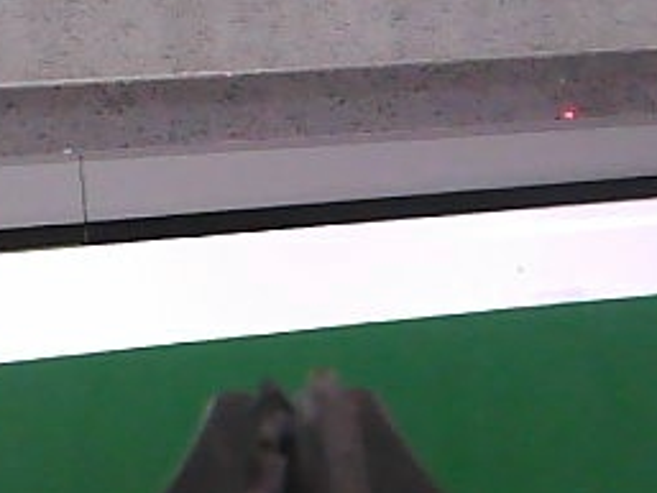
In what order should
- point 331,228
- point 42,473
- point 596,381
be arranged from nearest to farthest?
point 42,473 → point 596,381 → point 331,228

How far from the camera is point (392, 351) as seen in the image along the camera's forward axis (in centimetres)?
46.9

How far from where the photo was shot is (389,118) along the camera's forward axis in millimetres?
634

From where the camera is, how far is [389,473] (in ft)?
0.318

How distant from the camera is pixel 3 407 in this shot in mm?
439

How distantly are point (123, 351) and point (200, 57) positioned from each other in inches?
7.94

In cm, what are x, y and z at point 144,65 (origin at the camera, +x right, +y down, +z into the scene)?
(-9.0, -8.9, 60.7)

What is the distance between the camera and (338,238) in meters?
0.654

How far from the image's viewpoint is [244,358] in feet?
1.525

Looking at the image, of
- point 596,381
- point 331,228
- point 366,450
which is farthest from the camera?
point 331,228

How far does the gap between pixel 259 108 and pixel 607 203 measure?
0.210 metres

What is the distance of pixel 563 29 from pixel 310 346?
270 mm

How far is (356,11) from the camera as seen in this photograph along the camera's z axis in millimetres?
669

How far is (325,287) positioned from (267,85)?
0.104 metres

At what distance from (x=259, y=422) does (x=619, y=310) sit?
40.6 cm

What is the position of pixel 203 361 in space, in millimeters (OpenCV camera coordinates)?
(-46, 42, 463)

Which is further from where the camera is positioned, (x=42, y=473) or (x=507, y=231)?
(x=507, y=231)

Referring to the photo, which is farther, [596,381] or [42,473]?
[596,381]

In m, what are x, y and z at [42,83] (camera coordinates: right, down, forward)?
(-0.136, -0.078, 0.590)

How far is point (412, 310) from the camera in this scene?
1.995 feet

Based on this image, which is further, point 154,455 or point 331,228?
point 331,228

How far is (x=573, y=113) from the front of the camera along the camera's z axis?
651 millimetres
